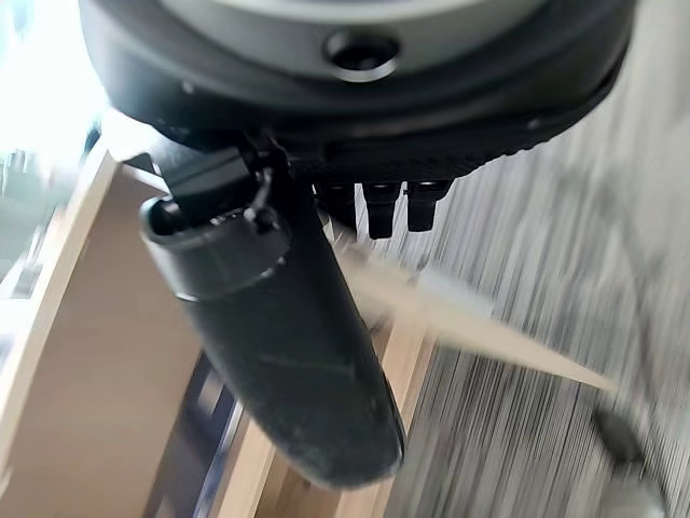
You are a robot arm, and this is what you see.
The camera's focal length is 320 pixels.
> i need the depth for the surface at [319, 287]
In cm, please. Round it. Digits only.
6
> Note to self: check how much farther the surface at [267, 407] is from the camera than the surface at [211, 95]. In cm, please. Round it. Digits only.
2
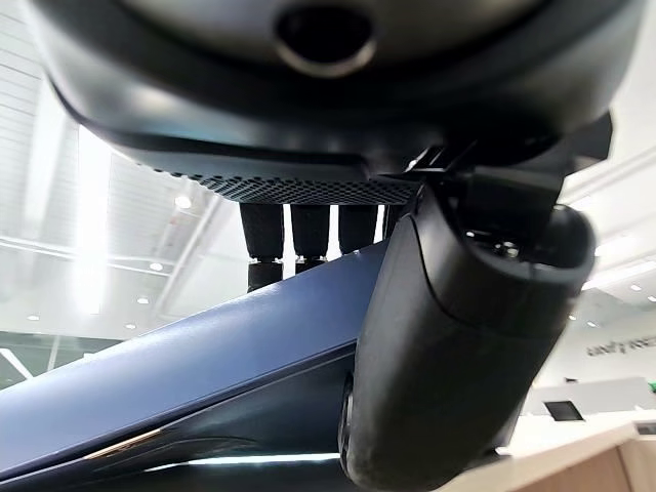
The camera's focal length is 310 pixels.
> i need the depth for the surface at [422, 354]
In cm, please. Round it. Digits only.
6
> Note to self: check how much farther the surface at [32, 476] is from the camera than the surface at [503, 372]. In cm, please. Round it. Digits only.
3
